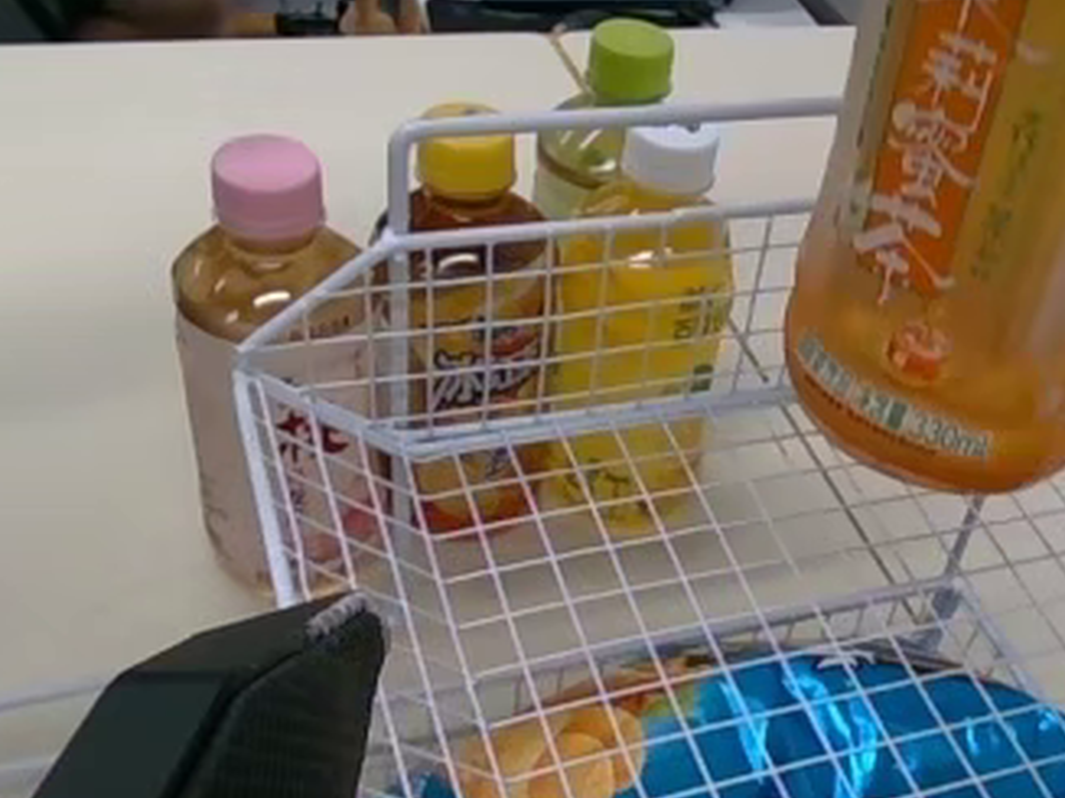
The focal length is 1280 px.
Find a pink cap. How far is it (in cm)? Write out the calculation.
Pixel: (268, 180)
Endpoints: (213, 187), (320, 187)
Span in pixels = 320 - 213 = 107 px
Real span ~ 3.1 cm
Depth = focal length * real span / span in pixels = 1280 * 3.1 / 107 = 37.1 cm
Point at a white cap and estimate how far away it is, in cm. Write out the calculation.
Pixel: (672, 157)
Endpoints: (623, 161), (714, 161)
Span in pixels = 714 - 623 = 91 px
Real span ~ 3.0 cm
Depth = focal length * real span / span in pixels = 1280 * 3.0 / 91 = 42.2 cm
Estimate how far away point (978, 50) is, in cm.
19.0
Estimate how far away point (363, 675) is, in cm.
9.9
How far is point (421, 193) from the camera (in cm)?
39.3
